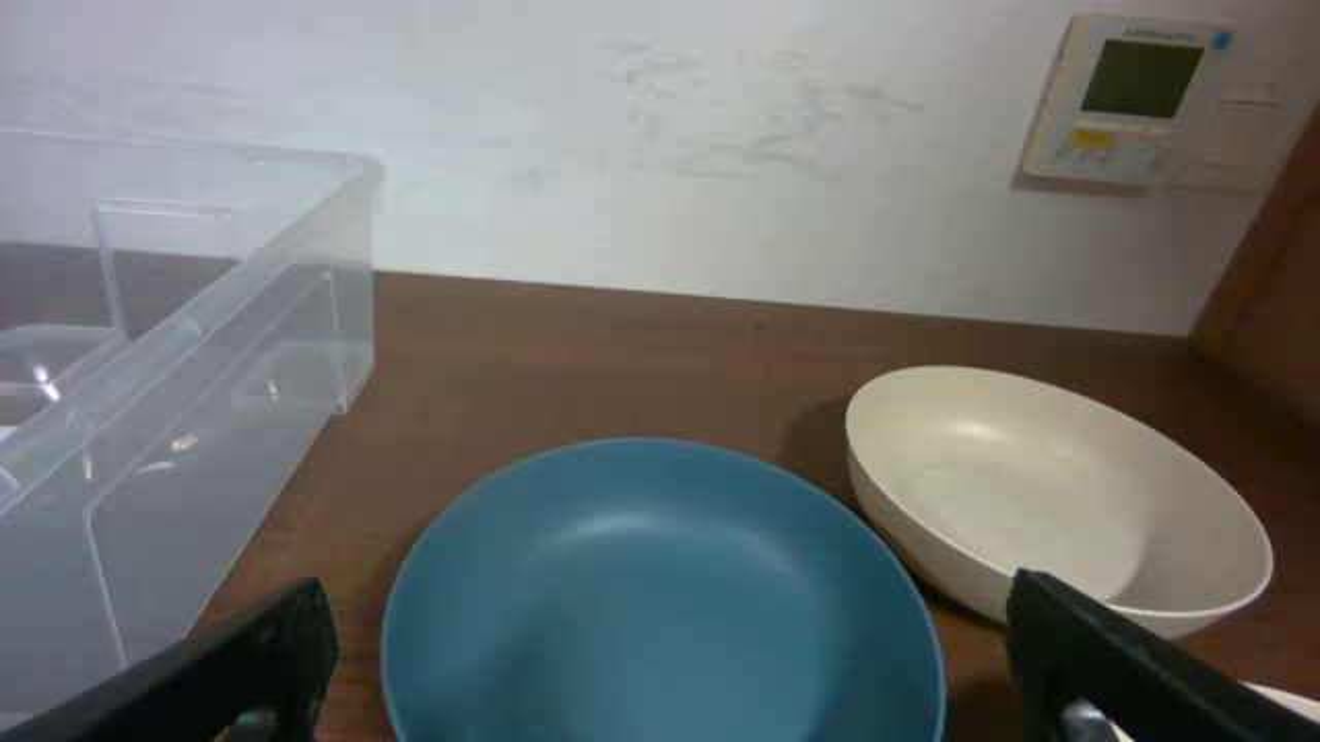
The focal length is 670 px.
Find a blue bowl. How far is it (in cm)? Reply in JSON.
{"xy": [648, 596], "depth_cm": 30.7}
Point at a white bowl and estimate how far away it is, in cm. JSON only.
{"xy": [1015, 477], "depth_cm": 41.6}
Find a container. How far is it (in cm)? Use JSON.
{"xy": [186, 248], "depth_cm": 43.8}
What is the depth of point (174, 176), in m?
0.427
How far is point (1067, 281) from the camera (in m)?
0.619
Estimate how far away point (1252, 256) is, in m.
0.582
